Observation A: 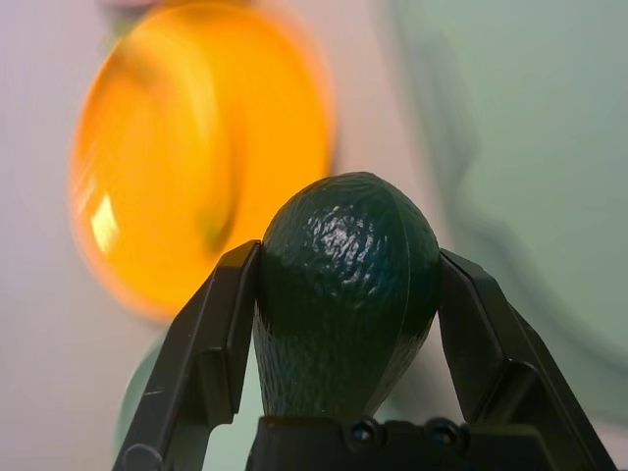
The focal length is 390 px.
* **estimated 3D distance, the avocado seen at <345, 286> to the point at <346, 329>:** 1.1 centimetres
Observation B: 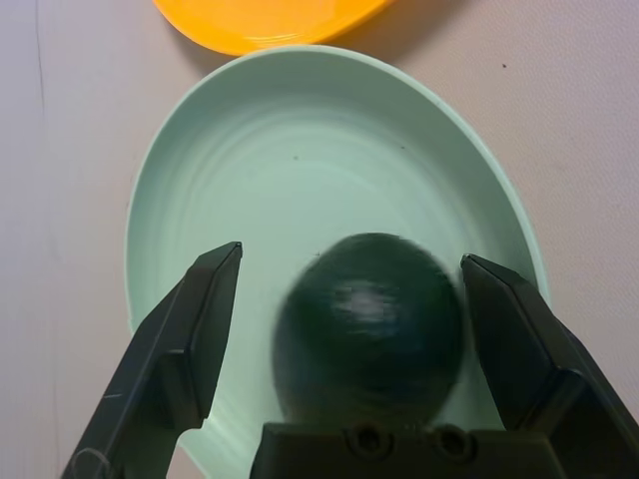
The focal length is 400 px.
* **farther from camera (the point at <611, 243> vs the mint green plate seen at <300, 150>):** the mint green plate seen at <300, 150>
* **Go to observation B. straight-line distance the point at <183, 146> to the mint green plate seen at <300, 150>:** 6.2 centimetres
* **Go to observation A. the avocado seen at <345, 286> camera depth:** 9.9 centimetres
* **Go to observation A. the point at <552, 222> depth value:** 17.7 centimetres
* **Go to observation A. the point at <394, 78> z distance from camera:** 21.4 centimetres
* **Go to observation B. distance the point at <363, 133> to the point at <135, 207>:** 13.1 centimetres
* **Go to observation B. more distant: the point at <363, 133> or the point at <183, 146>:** the point at <183, 146>
